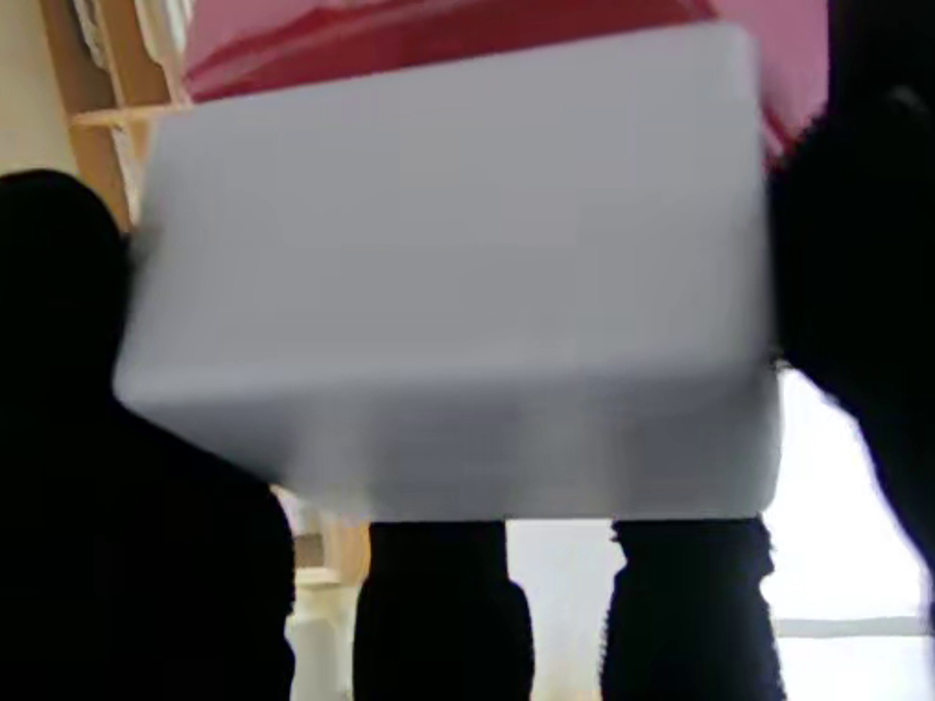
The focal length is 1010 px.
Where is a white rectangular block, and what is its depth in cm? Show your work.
Position in the image: (454, 244)
Endpoints: (132, 303), (768, 268)
Apparent span = √((768 - 132)² + (303 - 268)²) = 637 px
Real span ≈ 5.2 cm
Distance = focal length × real span / apparent span = 1010 × 5.2 / 637 = 8.2 cm
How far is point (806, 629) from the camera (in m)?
1.663
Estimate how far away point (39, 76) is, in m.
0.469
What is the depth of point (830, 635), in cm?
164.9
